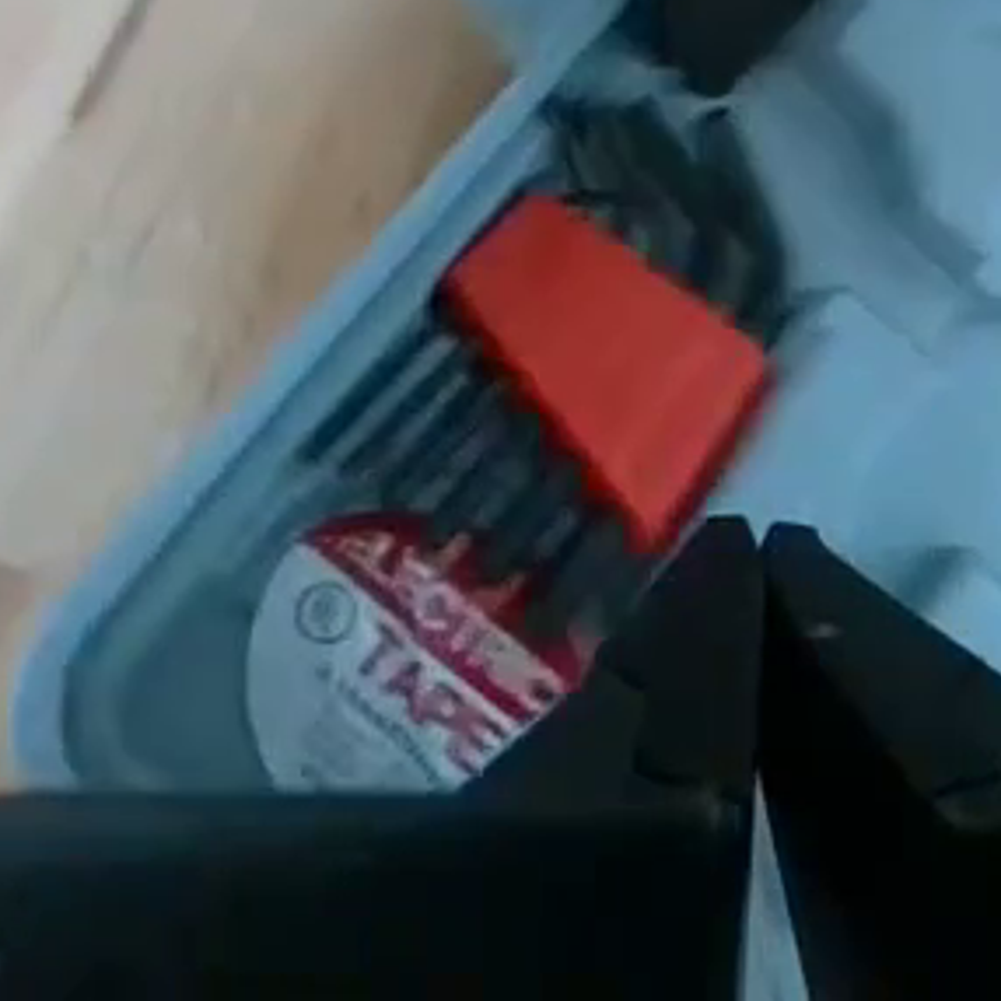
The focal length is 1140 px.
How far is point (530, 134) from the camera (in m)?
0.12
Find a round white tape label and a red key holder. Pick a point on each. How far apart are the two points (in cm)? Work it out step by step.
Round white tape label: at (400, 677), depth ≈ 11.0 cm
Red key holder: at (603, 369), depth ≈ 12.1 cm
Offset across the image ≈ 3.6 cm
Depth offset = 12.1 - 11.0 = 1.1 cm
Distance = √(offset across the image² + depth offset²) = √(3.6² + 1.1²) = 3.8 cm
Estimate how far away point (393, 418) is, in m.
0.12
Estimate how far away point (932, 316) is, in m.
0.15
